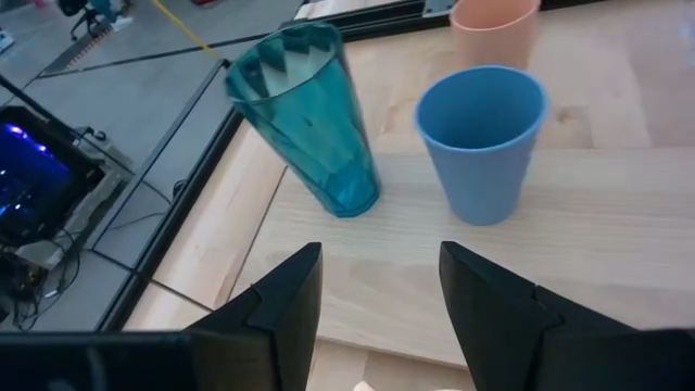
**Question:** Could you estimate how far the orange cup is from the gripper's fingertips in each direction? Please give signed x, y, z in millimeters, where the axes are x right, y down, z forward.
**Answer:** (124, -160, 209)

**Question:** If the gripper had to move its fingertip point to the teal tumbler, what x, y, z displacement in millimeters along the camera axes (x right, y down, z forward) would that be?
**Answer:** (-46, -129, 170)

